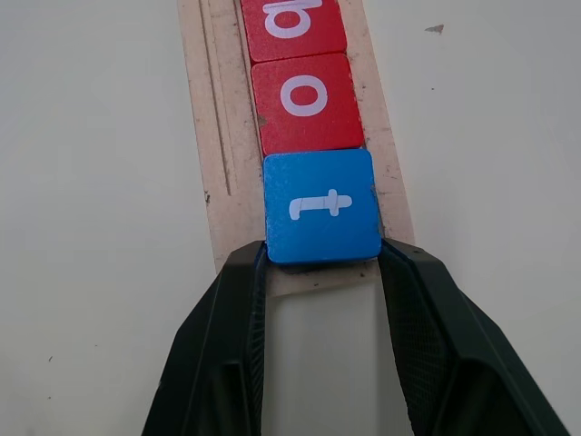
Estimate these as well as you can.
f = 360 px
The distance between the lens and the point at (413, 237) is 11 centimeters.
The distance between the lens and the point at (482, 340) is 6 centimeters.
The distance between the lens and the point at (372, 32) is 13 centimeters.
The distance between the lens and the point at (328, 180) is 9 centimeters.
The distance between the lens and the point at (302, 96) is 11 centimeters.
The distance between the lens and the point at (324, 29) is 11 centimeters.
